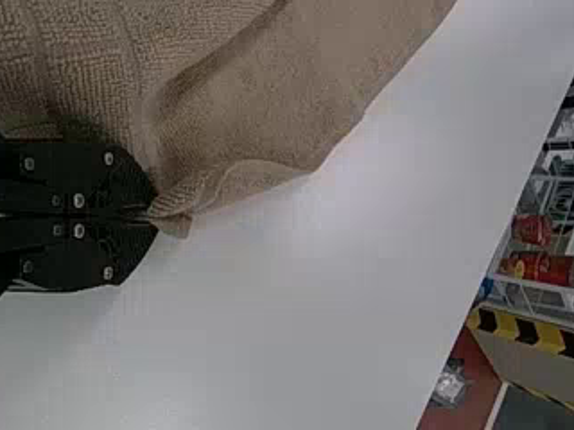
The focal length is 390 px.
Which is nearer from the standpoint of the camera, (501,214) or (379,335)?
(379,335)

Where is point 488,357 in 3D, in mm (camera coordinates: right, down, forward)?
(1189, 842, 2316)

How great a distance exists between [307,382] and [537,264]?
1507 mm

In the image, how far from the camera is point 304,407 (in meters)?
0.281

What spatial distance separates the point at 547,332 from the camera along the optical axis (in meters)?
1.893

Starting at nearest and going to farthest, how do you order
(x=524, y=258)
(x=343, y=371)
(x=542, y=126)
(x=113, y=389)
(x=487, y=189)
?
(x=113, y=389) < (x=343, y=371) < (x=487, y=189) < (x=542, y=126) < (x=524, y=258)

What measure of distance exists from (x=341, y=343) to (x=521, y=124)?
34.5 centimetres

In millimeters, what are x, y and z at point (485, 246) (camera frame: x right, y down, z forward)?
(212, 34, 422)

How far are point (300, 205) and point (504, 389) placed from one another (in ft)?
9.303

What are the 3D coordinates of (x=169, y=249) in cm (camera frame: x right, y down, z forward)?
(-6.7, 2.0, 22.0)

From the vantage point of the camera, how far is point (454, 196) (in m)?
0.382

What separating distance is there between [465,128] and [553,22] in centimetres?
24.7

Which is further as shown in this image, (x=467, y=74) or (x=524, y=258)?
(x=524, y=258)

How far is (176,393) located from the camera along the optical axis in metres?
0.225

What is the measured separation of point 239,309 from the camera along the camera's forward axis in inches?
9.69

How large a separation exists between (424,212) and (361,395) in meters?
0.166

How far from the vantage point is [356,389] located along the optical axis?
1.025 feet

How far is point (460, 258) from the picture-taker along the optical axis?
393mm

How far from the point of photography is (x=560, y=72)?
517 mm

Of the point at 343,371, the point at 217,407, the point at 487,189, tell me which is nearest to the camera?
the point at 217,407

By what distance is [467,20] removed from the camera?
0.378 metres

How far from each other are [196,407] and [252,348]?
0.157ft

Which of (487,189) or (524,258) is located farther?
(524,258)
